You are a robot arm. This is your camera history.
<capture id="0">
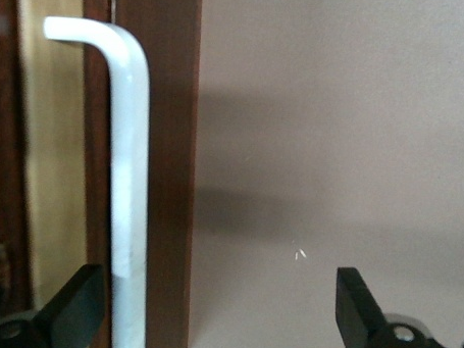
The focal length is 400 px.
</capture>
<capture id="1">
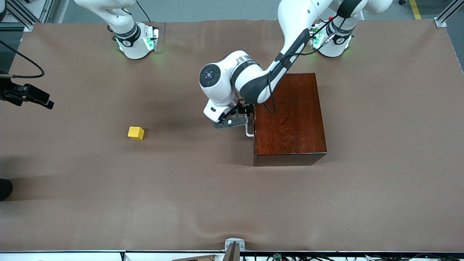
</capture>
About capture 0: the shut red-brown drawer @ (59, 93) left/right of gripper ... left
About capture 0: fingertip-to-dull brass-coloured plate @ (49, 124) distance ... 9.3 centimetres
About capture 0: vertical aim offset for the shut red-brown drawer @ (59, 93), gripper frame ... up 8.0 centimetres
